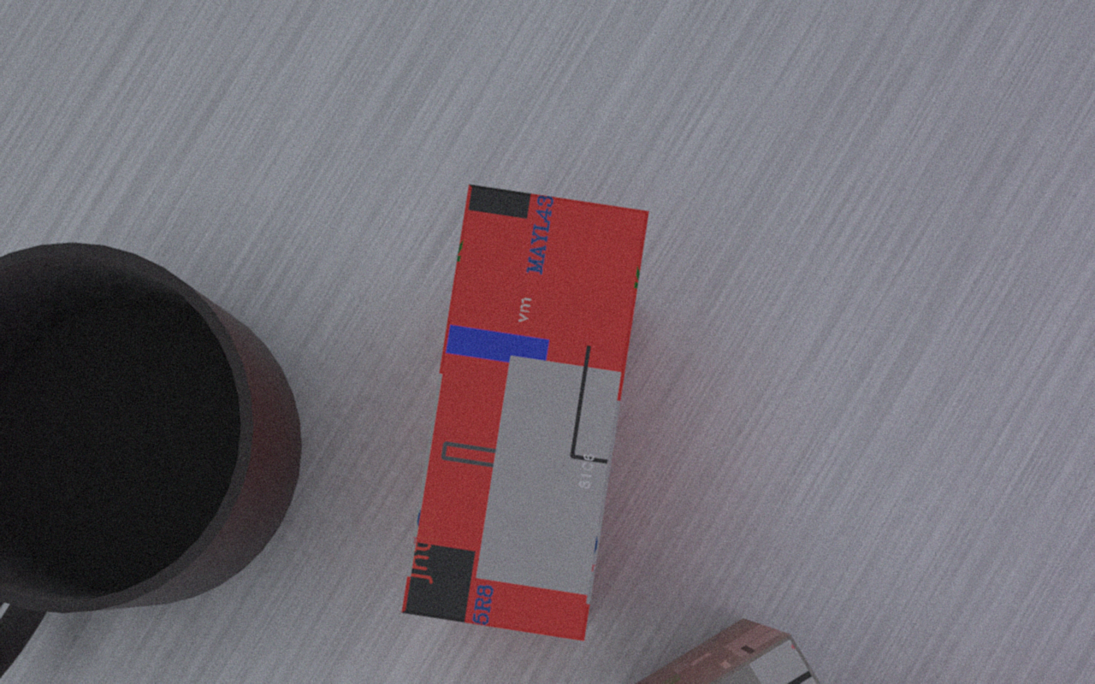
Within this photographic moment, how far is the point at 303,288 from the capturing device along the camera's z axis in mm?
718

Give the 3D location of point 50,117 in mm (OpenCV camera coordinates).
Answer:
(-141, -64, 724)

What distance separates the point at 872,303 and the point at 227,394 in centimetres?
18.2

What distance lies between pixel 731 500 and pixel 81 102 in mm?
216

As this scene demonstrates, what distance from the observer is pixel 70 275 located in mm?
652

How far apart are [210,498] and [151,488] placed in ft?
0.055

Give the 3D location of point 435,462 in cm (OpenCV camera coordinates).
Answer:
(-2.4, 2.5, 53.4)

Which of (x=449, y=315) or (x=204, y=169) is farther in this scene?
(x=204, y=169)

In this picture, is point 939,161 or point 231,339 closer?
point 231,339

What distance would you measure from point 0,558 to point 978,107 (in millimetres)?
296

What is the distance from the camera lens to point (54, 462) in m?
0.711

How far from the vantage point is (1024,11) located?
722 millimetres

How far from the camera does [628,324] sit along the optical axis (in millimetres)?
536

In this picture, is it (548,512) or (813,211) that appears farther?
(813,211)

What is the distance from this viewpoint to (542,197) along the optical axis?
539 millimetres

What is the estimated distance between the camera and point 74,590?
67.6 cm

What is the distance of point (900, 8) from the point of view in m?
0.723

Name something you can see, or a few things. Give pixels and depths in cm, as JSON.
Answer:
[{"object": "box", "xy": [525, 412], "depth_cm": 53.5}]
